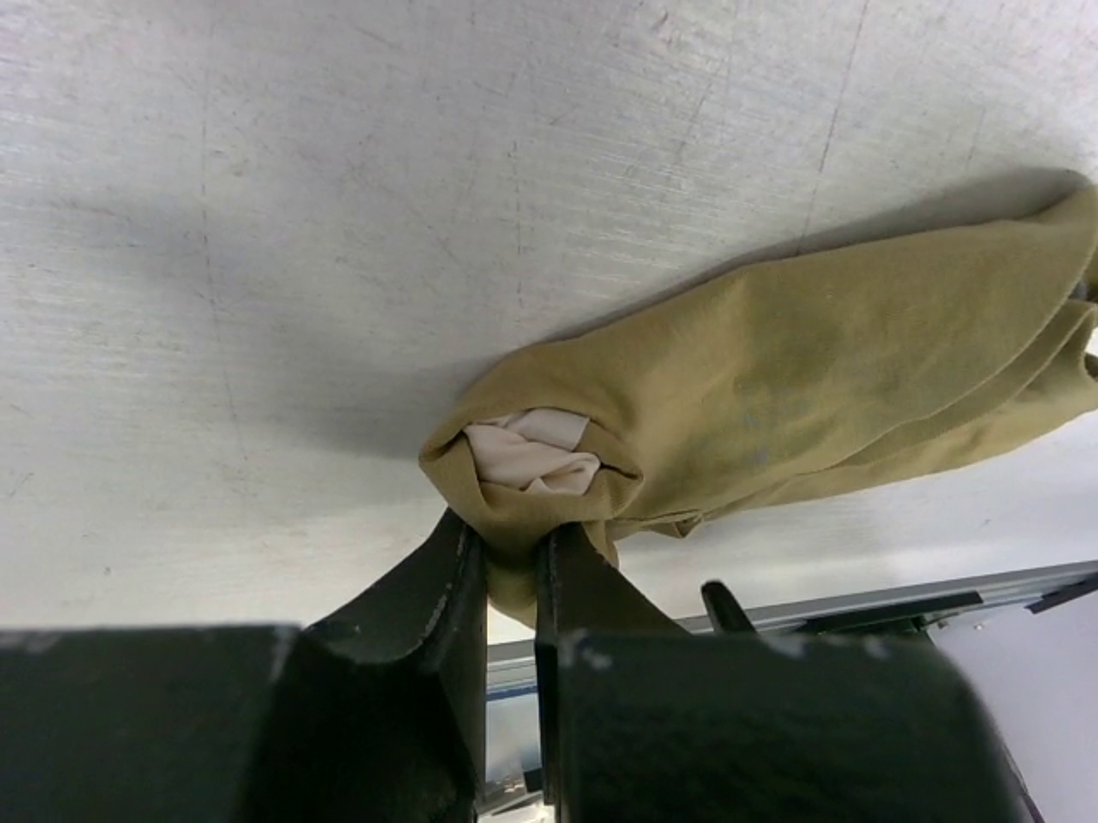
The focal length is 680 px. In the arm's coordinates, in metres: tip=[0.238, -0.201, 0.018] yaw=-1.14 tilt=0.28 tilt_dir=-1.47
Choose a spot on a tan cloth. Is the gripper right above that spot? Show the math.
Tan cloth: at (829, 372)
Going straight down, the gripper lands at: (513, 460)
Gap right in the picture ≈ 0.059 m
Gap up in the picture ≈ 0.033 m
Picture right, in the arm's axes = (cos(yaw), sin(yaw)) = (cos(-1.14), sin(-1.14)) = (0.418, -0.909)
Picture up, in the arm's axes = (-sin(yaw), cos(yaw)) = (0.909, 0.418)
Move = gap right × picture right + gap up × picture up = 0.059 × (0.418, -0.909) + 0.033 × (0.909, 0.418) = (0.055, -0.040) m
New position = tip + move = (0.238, -0.201) + (0.055, -0.040) = (0.293, -0.241) m
Length of the move = √(0.055² + (-0.040)²) = 0.068 m
Lined up (within 0.02 m)? 0.068 ≥ 0.02, so no
